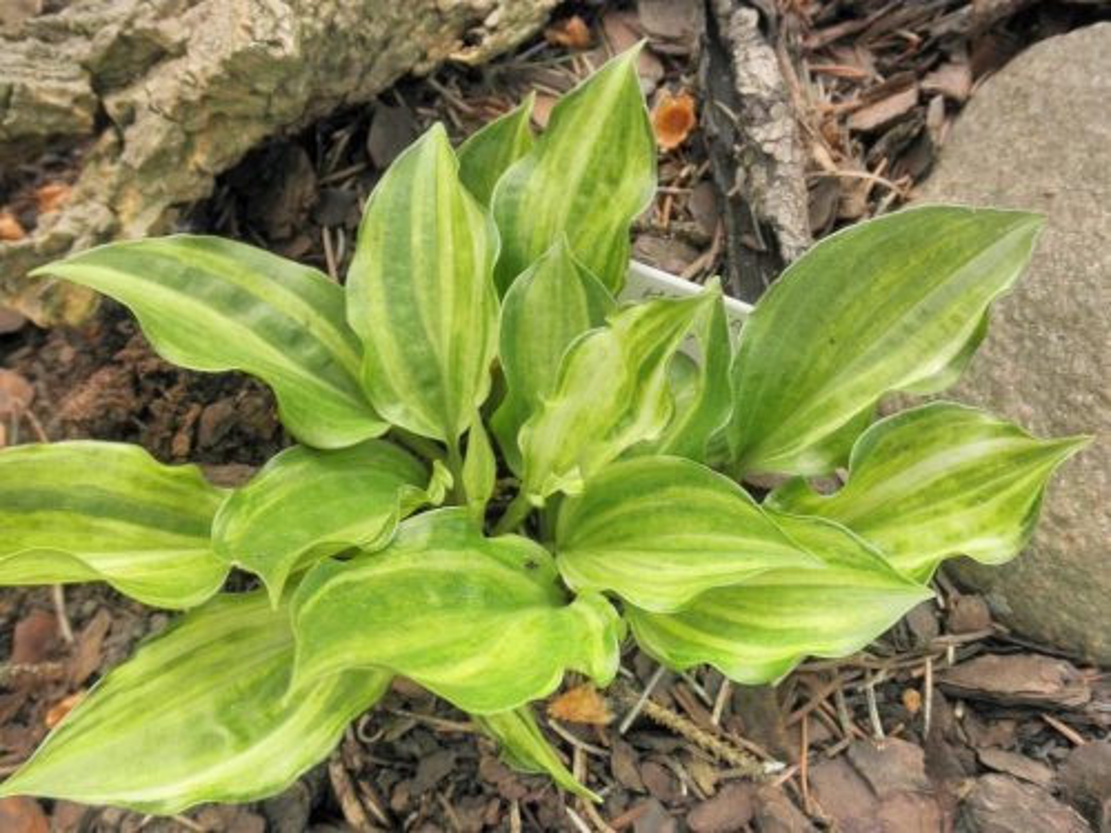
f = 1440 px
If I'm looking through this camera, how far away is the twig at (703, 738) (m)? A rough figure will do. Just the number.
0.50
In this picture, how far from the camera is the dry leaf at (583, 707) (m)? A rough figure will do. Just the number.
0.51
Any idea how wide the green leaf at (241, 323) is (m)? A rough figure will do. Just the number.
0.04
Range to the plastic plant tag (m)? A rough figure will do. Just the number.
0.51
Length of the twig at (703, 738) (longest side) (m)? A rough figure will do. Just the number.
0.06
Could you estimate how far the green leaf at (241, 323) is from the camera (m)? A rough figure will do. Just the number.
0.48
